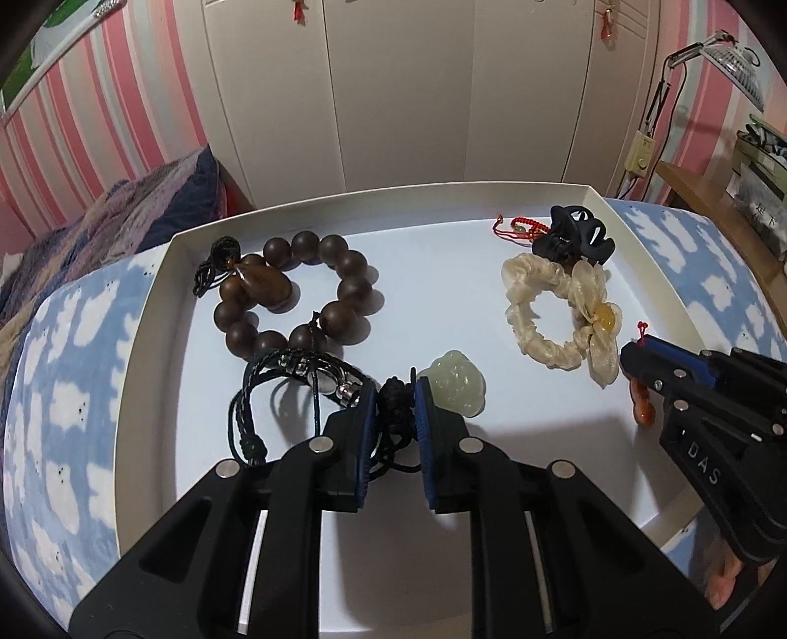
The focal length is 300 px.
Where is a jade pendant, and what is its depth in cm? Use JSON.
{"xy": [455, 389], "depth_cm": 13.5}
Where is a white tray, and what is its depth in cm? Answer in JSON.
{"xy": [148, 315], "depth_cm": 13.6}
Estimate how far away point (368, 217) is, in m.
0.198
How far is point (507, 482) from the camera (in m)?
0.060
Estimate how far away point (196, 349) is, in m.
0.156
